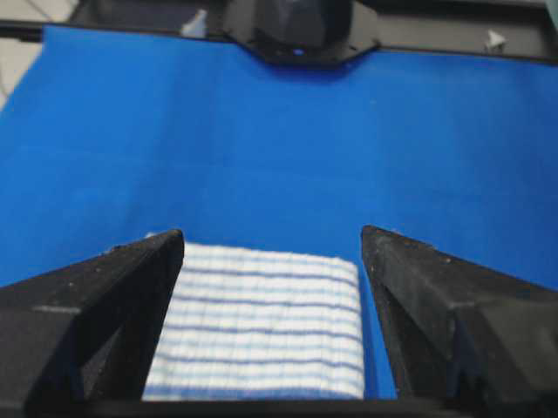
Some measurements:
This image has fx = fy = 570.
closer to viewer point [437, 99] vs point [120, 141]: point [120, 141]
point [497, 353] depth (from camera) (meters): 0.08
range to point [295, 64] (meters): 0.67
estimated depth of point [262, 46] (meters): 0.68
nearer item, point [269, 97] vs point [220, 370]: point [220, 370]
distance from point [437, 99] to point [269, 97] (meters): 0.20
